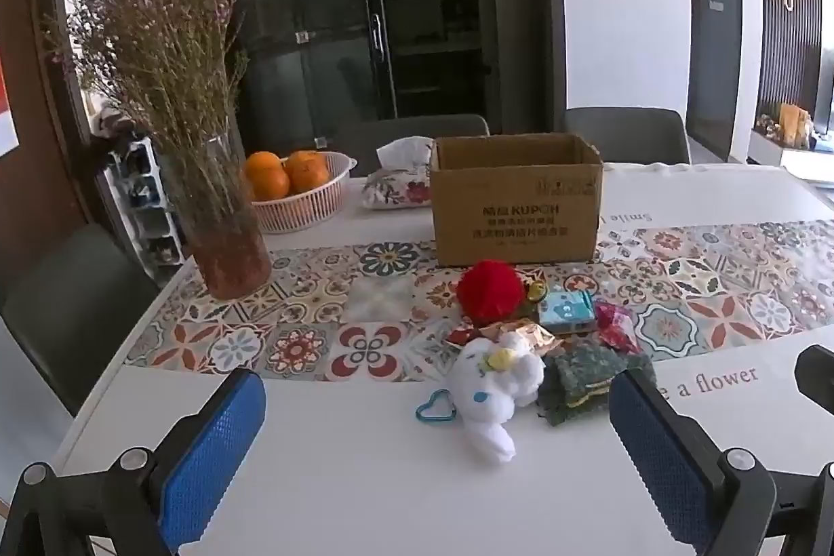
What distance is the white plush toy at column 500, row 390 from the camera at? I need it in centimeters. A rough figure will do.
36
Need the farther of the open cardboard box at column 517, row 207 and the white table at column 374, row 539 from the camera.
open cardboard box
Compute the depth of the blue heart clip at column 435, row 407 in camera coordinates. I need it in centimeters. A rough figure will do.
41
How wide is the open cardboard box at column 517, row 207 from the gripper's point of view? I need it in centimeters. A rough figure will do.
23
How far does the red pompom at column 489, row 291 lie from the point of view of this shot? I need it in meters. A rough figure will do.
0.46
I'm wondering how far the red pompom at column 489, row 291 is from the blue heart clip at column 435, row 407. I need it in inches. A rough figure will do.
6
